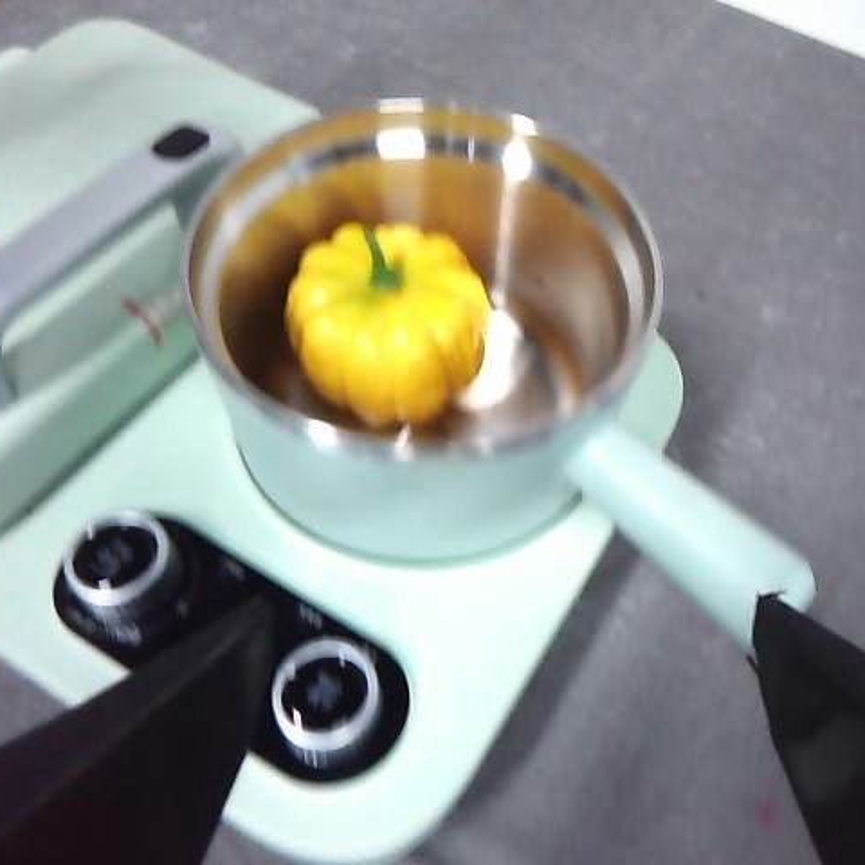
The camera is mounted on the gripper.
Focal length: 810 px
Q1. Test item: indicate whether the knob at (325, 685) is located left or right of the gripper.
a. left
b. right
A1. a

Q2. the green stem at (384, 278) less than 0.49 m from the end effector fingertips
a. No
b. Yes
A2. b

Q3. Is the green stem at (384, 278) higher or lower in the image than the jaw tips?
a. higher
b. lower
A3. a

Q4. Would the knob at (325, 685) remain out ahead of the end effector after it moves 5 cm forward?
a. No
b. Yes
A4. b

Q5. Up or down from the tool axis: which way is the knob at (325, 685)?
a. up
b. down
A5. b

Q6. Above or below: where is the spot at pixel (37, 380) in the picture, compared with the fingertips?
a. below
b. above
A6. b

